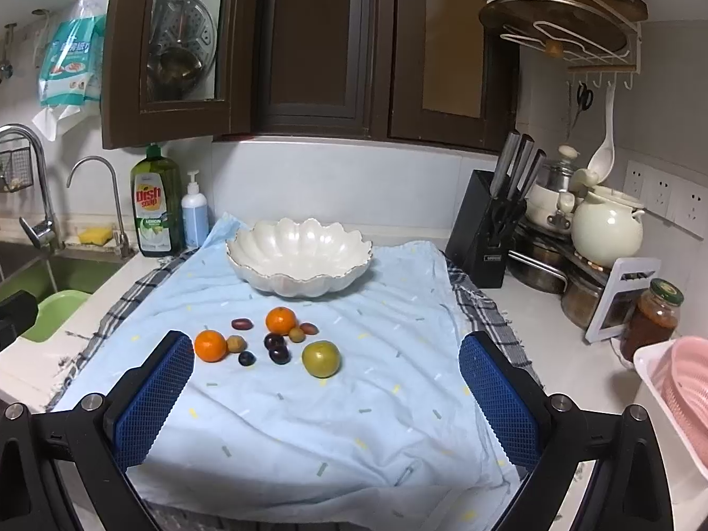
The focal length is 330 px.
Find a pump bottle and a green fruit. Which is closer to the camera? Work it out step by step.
Pump bottle: at (195, 210), depth ≈ 67.8 cm
Green fruit: at (321, 358), depth ≈ 37.5 cm
Comparison: 37.5 < 67.8
Answer: green fruit
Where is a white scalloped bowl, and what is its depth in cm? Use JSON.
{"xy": [299, 256], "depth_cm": 70.2}
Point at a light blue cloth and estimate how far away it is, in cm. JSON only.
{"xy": [322, 421], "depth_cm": 31.7}
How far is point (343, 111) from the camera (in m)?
0.817
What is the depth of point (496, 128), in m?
0.747
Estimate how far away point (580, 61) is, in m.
0.481
